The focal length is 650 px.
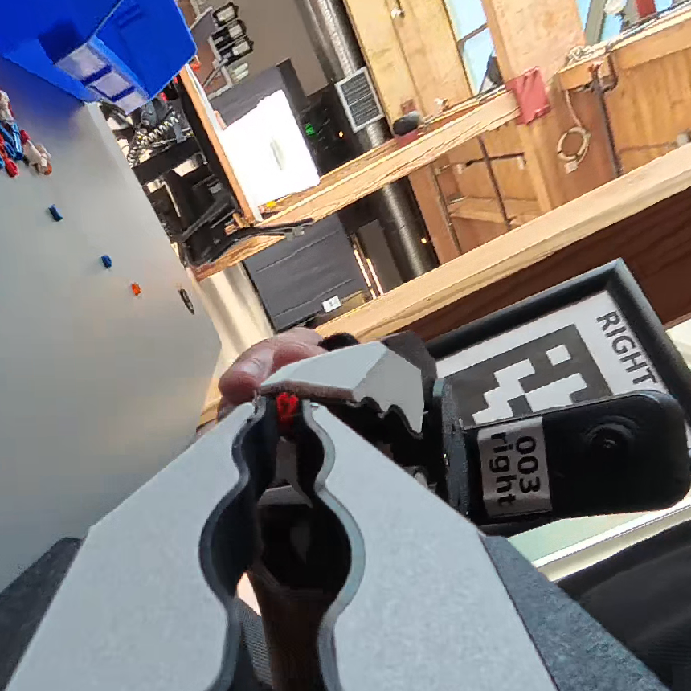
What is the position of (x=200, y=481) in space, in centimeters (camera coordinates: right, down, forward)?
(-2.4, 2.4, 10.4)

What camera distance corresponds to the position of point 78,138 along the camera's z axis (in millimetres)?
490

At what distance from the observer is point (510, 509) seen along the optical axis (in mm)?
271

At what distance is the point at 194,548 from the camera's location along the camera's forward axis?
0.289ft

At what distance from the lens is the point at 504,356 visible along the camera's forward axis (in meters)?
0.731

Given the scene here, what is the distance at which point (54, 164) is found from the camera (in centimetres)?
39.8

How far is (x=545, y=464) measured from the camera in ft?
0.871

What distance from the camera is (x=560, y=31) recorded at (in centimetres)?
521.6

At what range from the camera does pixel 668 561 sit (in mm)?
328

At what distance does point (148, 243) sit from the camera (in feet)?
1.794
